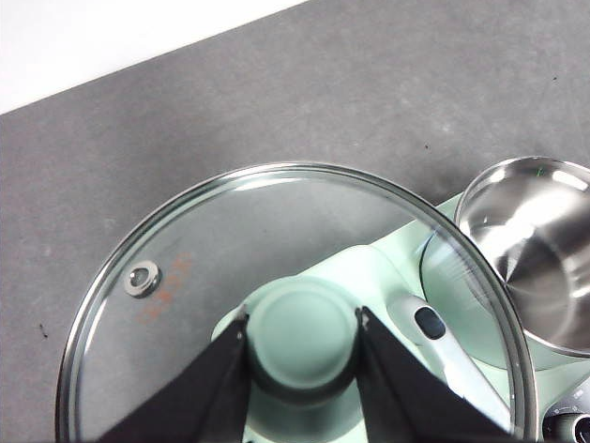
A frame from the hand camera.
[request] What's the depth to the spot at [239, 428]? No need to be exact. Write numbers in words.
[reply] one hundred six millimetres
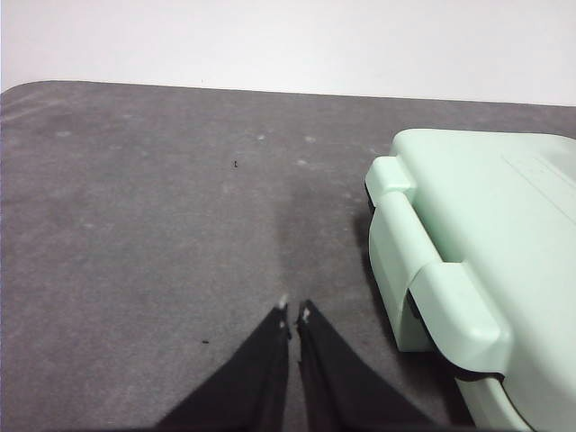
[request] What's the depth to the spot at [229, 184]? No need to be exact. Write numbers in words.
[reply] four hundred fifteen millimetres
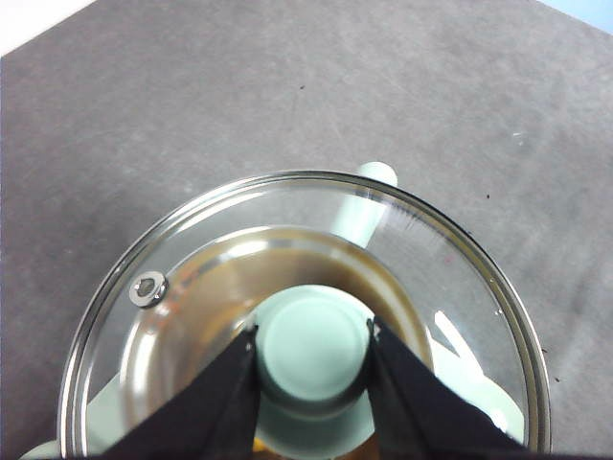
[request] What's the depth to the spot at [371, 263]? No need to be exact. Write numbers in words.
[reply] one hundred sixty-eight millimetres
